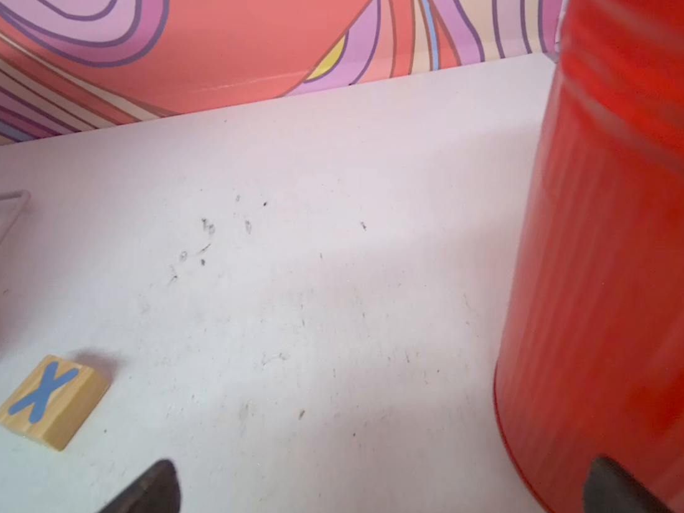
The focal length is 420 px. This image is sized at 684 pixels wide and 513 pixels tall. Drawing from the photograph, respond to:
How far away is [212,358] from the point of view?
21.5cm

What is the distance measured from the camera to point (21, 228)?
31.1cm

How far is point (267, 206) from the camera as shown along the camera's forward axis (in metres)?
0.292

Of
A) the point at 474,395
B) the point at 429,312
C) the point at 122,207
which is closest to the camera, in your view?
the point at 474,395

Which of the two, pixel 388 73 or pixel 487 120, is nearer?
pixel 487 120

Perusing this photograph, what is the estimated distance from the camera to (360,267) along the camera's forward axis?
0.241m

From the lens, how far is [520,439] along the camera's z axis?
14.5 centimetres

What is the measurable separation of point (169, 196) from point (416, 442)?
23.6cm

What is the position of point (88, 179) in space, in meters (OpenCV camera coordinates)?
(-0.190, -0.055, 0.344)

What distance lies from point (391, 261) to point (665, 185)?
0.595 ft

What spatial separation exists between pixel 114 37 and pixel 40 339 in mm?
260

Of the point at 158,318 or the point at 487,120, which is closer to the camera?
the point at 158,318

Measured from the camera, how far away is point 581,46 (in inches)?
2.84

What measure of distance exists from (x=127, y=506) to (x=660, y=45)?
4.61 inches

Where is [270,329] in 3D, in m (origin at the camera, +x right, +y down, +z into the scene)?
(-0.035, 0.035, 0.221)

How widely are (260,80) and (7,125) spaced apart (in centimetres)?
23.1

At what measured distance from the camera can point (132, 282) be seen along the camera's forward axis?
0.260m

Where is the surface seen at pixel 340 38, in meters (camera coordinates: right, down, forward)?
(0.001, -0.194, 0.397)

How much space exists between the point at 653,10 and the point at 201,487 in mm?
196

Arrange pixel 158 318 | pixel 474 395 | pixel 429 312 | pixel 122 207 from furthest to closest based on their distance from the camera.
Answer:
pixel 122 207
pixel 158 318
pixel 429 312
pixel 474 395

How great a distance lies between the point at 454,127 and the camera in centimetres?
32.8

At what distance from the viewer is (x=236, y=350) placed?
216 mm
